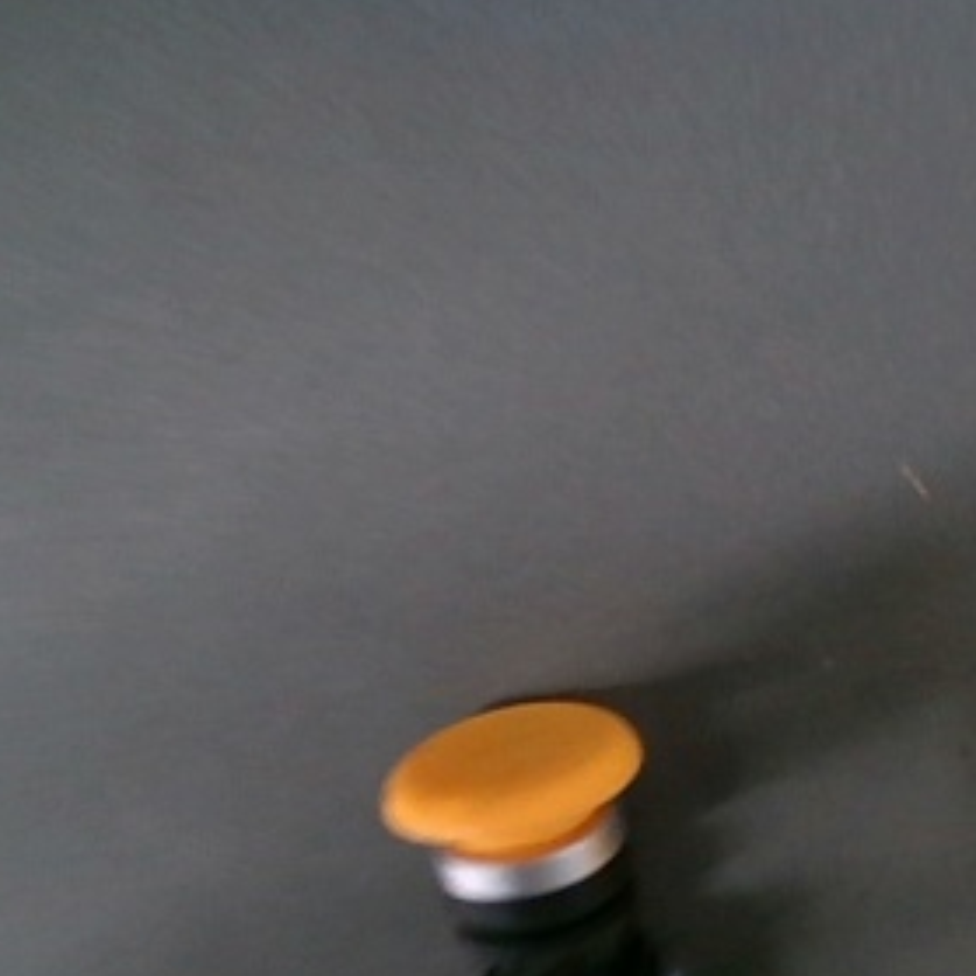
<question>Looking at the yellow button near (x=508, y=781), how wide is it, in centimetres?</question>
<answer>3.6 centimeters wide.</answer>
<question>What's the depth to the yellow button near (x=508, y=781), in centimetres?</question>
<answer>19.4 centimeters from the camera.</answer>
